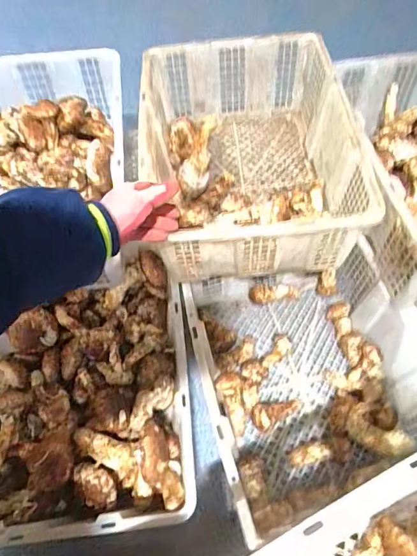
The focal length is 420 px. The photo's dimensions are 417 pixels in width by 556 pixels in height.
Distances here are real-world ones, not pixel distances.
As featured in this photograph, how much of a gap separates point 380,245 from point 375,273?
0.057 meters

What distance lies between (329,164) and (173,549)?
71.6 centimetres

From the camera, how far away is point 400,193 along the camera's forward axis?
0.651 metres

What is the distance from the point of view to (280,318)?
0.848 metres

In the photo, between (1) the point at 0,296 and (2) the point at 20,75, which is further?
(2) the point at 20,75

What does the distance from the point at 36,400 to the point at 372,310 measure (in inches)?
23.98

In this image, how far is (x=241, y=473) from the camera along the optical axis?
697 mm

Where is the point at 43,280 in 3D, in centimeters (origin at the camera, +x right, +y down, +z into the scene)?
(-15.7, 0.3, 40.3)

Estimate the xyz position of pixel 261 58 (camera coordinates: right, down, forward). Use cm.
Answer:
(11.0, -45.2, 87.2)

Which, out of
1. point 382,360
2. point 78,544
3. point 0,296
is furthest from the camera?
point 382,360

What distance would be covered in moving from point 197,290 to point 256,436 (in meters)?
0.299

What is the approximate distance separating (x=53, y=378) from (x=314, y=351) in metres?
0.478

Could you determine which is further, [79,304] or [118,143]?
[79,304]

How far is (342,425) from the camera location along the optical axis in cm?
71.6

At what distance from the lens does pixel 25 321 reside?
681 millimetres

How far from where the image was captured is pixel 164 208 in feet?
1.886

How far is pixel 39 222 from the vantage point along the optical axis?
400mm

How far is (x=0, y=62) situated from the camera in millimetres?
824

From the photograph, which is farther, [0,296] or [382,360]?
[382,360]

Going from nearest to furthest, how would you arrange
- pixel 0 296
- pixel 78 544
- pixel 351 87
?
1. pixel 0 296
2. pixel 78 544
3. pixel 351 87

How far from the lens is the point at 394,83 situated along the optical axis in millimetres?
833

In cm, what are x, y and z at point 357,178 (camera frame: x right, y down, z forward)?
(23.4, -15.7, 66.5)

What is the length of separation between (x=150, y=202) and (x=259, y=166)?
0.447 metres
